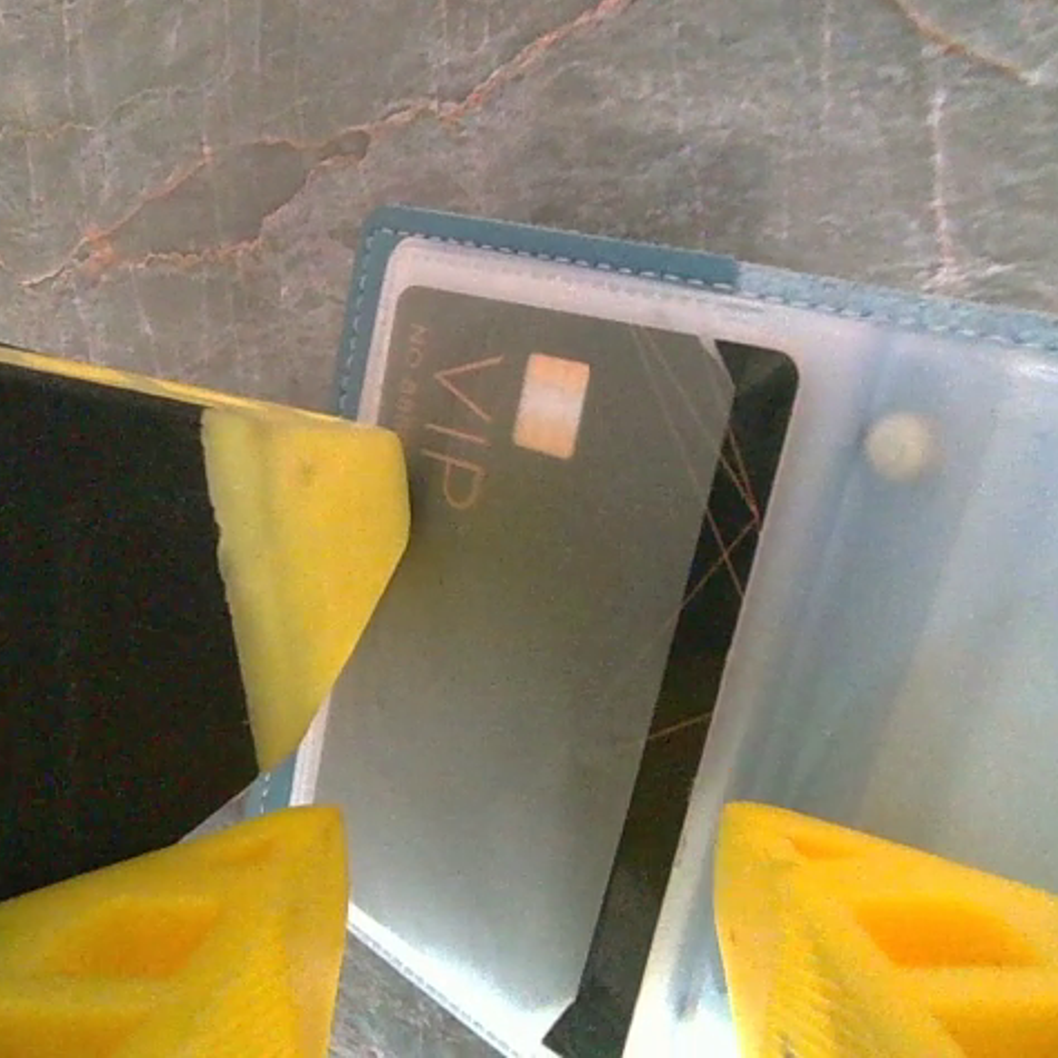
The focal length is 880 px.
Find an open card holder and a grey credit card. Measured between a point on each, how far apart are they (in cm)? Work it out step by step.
Open card holder: pixel (541, 251), depth ≈ 11.4 cm
Grey credit card: pixel (518, 612), depth ≈ 10.7 cm
Difference in the image plane ≈ 4.7 cm
Depth difference = 11.4 − 10.7 = 0.7 cm
Total distance = √(difference in the image plane² + depth difference²) = √(4.7² + 0.7²) = 4.8 cm
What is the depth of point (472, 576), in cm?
11.0
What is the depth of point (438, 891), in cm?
11.7
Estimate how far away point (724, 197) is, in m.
0.10
